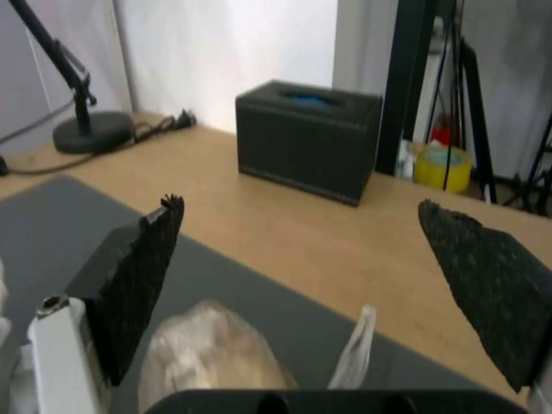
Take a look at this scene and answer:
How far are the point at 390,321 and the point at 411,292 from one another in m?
0.043

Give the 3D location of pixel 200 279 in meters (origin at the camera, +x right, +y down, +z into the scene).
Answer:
(-0.080, 0.057, 0.293)

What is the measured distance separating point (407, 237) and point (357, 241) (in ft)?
0.211

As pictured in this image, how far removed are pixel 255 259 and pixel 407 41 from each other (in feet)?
1.389

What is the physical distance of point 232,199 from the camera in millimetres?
412

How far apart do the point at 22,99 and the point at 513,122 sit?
287.8cm

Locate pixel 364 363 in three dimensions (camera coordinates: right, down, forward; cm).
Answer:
(7.0, 9.4, 22.4)

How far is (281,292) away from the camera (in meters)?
0.278

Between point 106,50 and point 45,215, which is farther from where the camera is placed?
point 106,50

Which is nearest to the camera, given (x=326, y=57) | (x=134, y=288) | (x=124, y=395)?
(x=134, y=288)

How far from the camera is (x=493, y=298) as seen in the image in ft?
0.284

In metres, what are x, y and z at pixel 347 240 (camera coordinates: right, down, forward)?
(0.084, 0.031, 0.339)

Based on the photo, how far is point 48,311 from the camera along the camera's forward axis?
6.9cm

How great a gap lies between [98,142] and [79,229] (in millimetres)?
227

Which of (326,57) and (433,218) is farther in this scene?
(326,57)

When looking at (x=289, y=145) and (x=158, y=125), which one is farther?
(x=158, y=125)

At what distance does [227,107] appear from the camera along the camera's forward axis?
1.979ft

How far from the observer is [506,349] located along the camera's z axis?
0.270 feet

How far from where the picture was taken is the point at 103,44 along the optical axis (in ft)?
2.233

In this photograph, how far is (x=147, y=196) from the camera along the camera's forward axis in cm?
41.8

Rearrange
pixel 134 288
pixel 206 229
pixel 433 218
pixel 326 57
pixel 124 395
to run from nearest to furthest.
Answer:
pixel 134 288, pixel 433 218, pixel 124 395, pixel 206 229, pixel 326 57

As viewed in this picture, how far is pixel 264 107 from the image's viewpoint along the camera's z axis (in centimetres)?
40.6

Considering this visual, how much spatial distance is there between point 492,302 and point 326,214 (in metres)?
0.294
